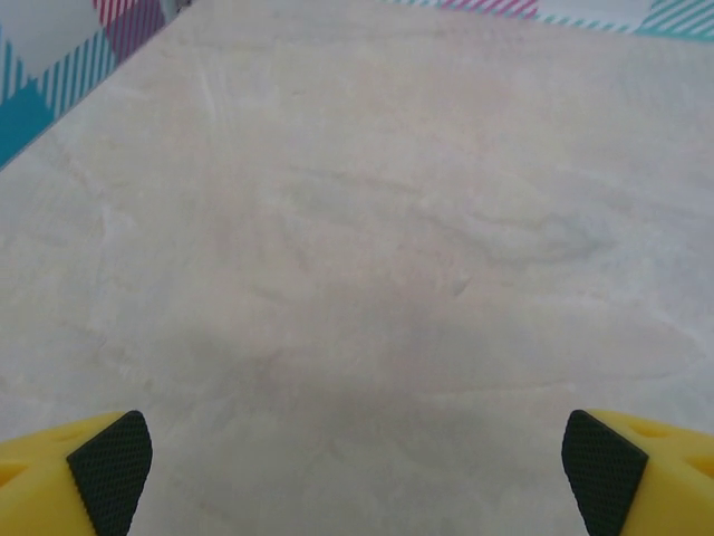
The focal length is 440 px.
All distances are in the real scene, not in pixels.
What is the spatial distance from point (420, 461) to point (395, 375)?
0.108 ft

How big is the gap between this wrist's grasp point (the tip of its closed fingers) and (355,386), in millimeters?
77

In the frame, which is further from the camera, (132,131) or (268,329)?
(132,131)

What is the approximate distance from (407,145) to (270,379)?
0.514 feet

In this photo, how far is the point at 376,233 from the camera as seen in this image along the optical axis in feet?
0.708

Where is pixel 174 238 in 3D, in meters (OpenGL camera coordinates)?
(-0.086, 0.015, -0.214)

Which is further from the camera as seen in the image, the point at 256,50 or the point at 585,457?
the point at 256,50

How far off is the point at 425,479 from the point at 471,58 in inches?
11.25

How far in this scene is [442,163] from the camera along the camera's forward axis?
0.807 feet

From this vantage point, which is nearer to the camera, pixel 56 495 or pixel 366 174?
pixel 56 495

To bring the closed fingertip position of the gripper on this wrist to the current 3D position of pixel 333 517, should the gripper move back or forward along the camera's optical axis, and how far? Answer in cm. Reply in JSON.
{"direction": "forward", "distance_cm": 4.9}

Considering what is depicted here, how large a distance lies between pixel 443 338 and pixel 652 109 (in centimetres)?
22.4

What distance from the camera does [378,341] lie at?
7.13 inches

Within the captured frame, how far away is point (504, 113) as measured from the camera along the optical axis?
27.5 centimetres

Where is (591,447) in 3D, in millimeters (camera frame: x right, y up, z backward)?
(46, -34, -83)

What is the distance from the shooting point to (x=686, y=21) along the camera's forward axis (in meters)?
0.339

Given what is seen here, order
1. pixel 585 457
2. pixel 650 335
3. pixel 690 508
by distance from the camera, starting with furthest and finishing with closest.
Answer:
pixel 650 335 → pixel 585 457 → pixel 690 508

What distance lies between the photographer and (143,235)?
21.5 cm

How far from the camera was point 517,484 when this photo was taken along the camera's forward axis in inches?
5.84

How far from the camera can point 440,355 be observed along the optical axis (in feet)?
0.582

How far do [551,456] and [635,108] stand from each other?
0.238 metres

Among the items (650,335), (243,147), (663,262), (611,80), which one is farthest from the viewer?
(611,80)

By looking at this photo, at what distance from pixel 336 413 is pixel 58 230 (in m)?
0.167

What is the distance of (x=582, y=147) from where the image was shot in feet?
0.836

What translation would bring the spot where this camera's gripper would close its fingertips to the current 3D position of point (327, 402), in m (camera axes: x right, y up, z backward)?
(-0.010, -0.015, -0.073)

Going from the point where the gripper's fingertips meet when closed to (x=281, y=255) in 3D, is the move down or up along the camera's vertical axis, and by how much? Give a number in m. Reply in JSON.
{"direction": "up", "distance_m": 0.042}

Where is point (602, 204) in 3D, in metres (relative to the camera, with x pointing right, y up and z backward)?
(0.132, 0.034, -0.227)
